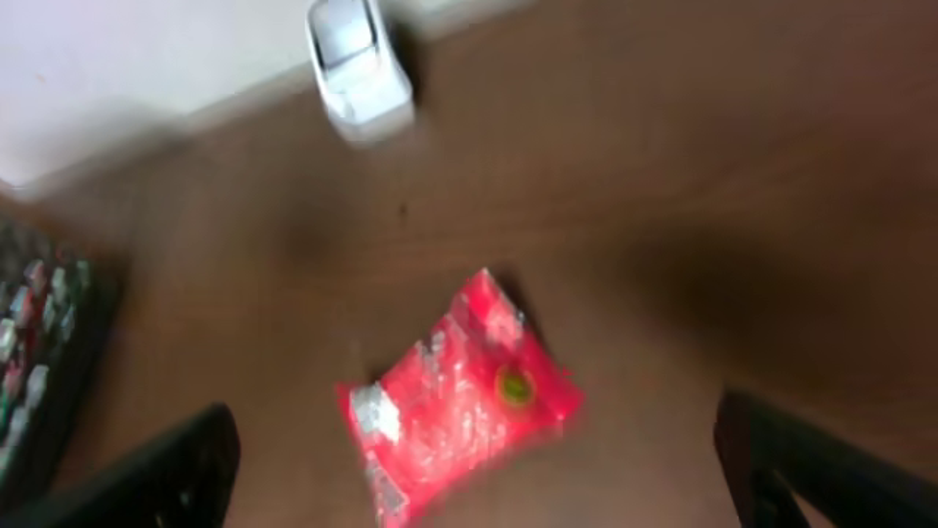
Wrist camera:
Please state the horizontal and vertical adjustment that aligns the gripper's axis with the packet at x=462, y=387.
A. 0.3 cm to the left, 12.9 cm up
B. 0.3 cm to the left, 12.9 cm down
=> B.
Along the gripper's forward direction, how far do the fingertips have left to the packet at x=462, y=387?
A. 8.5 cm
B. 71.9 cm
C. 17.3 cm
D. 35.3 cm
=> C.
